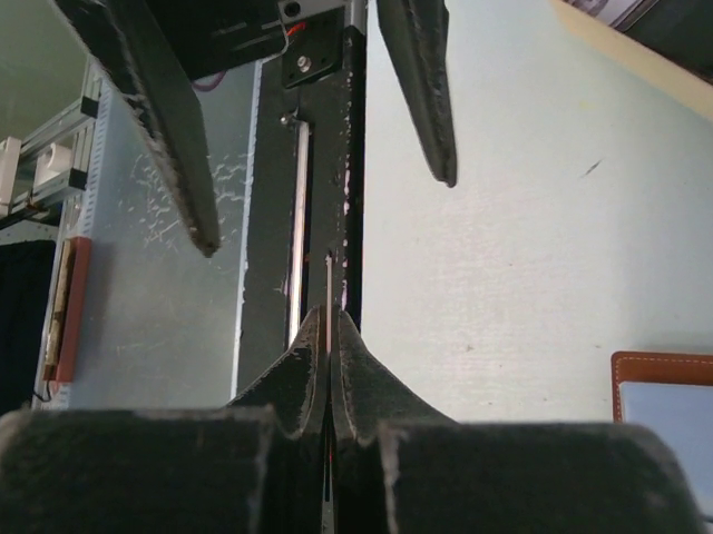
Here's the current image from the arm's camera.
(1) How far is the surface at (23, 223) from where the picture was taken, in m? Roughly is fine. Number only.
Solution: 0.90
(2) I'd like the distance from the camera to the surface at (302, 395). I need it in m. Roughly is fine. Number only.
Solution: 0.08
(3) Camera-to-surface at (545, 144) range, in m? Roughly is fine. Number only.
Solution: 0.31
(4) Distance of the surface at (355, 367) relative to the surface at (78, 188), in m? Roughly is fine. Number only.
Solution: 0.75
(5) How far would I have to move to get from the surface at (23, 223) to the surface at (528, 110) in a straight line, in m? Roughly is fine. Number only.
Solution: 0.96
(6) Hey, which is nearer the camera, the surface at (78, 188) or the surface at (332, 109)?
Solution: surface at (332, 109)
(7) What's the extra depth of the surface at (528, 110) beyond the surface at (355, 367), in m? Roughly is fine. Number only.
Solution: 0.23
